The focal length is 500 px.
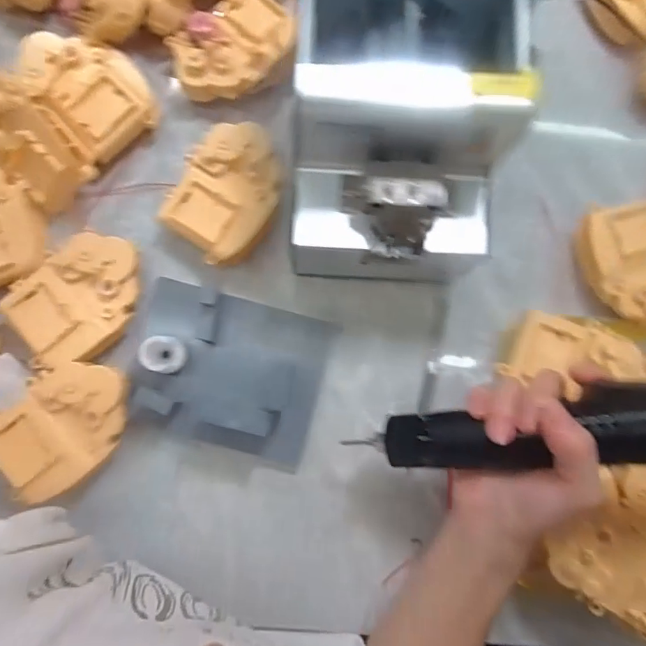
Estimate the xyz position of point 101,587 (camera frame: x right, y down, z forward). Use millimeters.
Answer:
(-121, 145, 275)

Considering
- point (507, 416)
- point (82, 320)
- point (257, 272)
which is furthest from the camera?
point (257, 272)

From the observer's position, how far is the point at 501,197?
408 mm

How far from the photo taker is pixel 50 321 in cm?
34.7

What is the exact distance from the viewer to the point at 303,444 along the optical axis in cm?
37.8

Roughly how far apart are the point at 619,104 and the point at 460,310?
0.739 ft

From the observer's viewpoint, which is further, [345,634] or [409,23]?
[345,634]

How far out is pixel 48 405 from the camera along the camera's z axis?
1.107 ft

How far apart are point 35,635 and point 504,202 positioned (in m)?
0.40

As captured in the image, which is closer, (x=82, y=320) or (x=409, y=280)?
(x=82, y=320)

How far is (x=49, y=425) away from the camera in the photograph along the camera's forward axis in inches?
13.32

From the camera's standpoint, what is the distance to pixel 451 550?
1.008 ft

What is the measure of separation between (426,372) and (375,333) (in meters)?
0.05

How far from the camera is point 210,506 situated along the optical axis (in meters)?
0.37

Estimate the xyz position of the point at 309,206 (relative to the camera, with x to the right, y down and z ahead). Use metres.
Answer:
(-0.009, -0.073, 0.318)

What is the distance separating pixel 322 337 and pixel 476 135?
17.9 cm

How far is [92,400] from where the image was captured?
0.34 metres

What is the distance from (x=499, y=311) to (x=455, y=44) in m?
0.19

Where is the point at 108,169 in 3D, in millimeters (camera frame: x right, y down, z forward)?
(-166, -119, 389)

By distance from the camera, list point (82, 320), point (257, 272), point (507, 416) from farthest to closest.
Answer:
point (257, 272) > point (82, 320) > point (507, 416)

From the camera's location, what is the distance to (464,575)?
300 millimetres

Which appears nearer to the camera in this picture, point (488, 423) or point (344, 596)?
point (488, 423)

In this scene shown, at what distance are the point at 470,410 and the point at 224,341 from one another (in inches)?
7.17
